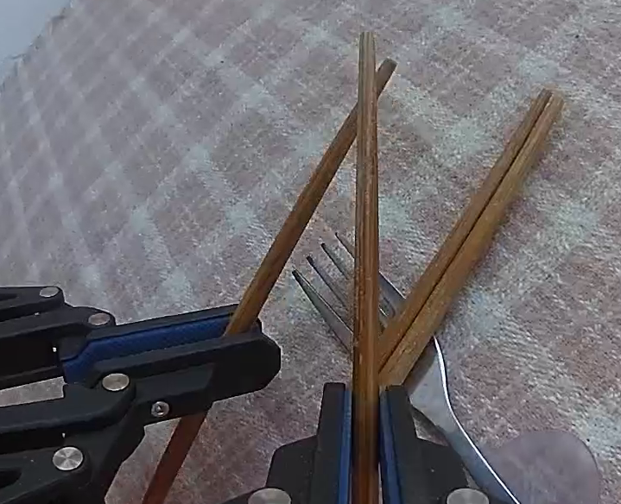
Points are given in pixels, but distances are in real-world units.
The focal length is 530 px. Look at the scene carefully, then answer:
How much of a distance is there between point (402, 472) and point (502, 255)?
8.7cm

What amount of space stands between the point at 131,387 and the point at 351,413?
0.175 feet

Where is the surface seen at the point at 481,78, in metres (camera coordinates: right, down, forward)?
(0.061, -0.063, 0.178)

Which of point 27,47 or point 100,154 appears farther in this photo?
point 27,47

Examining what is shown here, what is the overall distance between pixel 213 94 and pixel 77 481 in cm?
20.1

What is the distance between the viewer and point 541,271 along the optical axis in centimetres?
14.4

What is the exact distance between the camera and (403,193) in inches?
6.97

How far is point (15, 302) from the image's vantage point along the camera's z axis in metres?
0.153

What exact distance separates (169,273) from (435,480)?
160mm

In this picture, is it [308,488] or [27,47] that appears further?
[27,47]

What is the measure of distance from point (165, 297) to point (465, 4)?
0.173 m

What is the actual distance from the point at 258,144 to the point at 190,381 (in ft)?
0.390

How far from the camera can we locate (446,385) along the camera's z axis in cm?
14.5

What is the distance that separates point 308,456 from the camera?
3.76 inches

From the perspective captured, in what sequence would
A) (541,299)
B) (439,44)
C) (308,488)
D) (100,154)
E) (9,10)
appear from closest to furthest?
(308,488)
(541,299)
(439,44)
(100,154)
(9,10)

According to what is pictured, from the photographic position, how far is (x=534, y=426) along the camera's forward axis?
129mm

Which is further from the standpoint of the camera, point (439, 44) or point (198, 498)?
point (439, 44)

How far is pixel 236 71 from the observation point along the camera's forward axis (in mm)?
251

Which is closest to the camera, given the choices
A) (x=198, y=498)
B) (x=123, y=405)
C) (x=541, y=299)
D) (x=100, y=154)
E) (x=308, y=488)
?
(x=308, y=488)

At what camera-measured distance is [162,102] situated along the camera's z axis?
0.896ft

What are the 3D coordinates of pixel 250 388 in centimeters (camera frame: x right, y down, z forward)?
(-1.7, 3.9, 14.7)

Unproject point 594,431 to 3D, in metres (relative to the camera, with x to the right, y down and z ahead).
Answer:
(0.074, 0.048, 0.120)

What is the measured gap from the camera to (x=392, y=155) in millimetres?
185
